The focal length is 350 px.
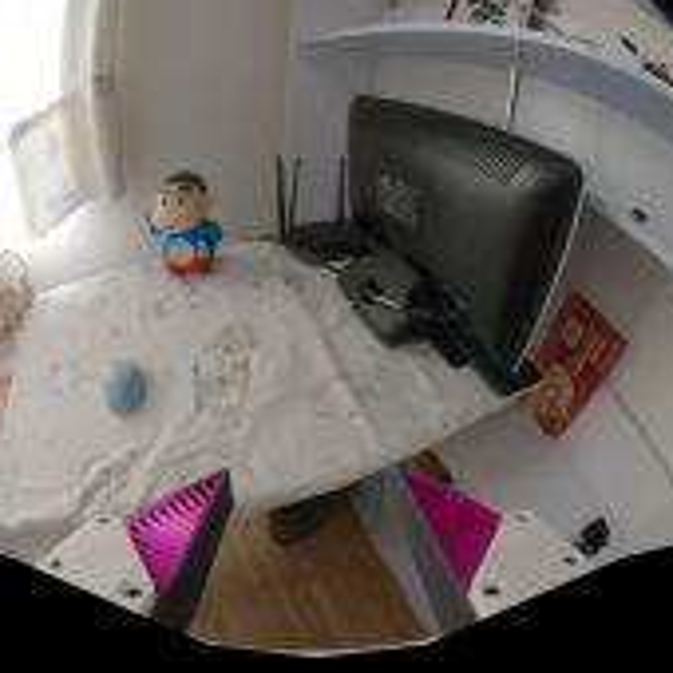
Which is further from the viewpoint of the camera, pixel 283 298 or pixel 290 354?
pixel 283 298

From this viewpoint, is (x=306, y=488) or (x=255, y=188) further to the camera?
(x=255, y=188)

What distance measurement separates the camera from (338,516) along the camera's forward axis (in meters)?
1.147

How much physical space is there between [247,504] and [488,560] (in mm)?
352

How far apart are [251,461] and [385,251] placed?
0.433 meters

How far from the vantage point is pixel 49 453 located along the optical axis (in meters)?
0.334

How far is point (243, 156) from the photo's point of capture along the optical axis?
0.858 metres

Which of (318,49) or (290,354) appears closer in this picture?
(290,354)

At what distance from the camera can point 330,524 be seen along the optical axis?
1121 millimetres

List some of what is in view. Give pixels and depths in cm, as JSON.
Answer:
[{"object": "white table", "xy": [271, 417], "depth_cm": 45.2}, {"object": "small round mouse", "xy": [128, 385], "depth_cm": 41.8}, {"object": "figurine", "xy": [188, 223], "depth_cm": 58.2}, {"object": "monitor", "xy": [469, 219], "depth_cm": 40.2}]

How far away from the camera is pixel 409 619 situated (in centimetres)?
85.9

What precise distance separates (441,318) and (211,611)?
3.678ft

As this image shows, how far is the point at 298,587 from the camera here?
92.5 cm

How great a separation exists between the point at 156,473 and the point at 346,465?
0.239 metres

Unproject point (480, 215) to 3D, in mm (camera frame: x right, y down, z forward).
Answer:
(178, -148, 381)

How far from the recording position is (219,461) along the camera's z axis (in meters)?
0.392

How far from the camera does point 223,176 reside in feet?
2.860

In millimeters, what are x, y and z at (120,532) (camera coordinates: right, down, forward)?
(-67, 62, 80)
